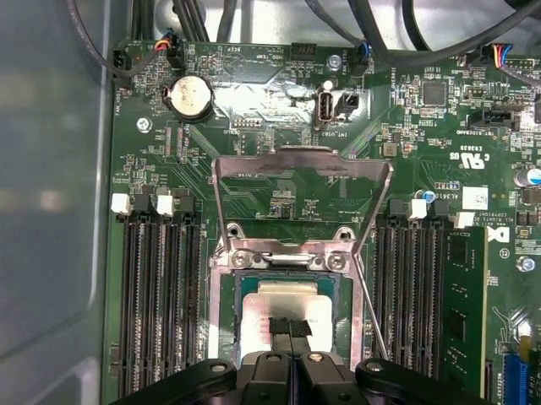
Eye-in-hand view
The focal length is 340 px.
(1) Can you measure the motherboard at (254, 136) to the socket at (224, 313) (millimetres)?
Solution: Just about 91 mm.
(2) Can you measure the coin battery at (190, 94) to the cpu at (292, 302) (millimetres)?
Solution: Just about 113 mm.
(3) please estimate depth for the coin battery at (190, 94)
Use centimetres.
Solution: Its depth is about 16.5 cm.
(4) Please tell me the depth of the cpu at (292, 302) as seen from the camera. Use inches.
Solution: I'd estimate 6.4 in.
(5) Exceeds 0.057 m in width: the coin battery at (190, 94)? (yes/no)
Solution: no
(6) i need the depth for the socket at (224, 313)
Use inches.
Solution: Estimated at 6.6 in.
